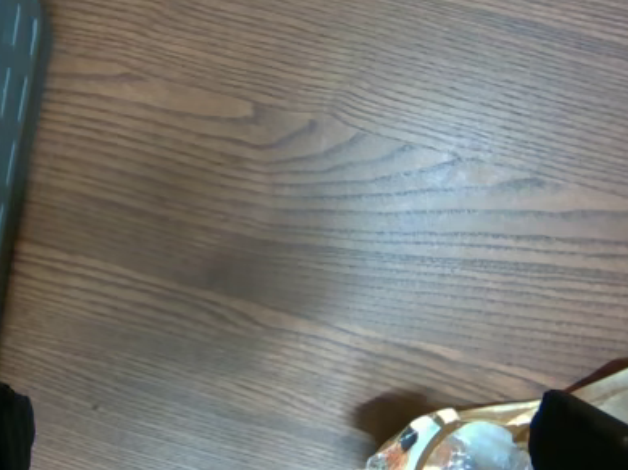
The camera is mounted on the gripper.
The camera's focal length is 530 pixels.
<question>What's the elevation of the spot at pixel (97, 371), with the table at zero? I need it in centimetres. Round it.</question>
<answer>0 cm</answer>
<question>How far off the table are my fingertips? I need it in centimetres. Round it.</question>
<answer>24 cm</answer>
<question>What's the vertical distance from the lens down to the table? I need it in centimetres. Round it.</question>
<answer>33 cm</answer>
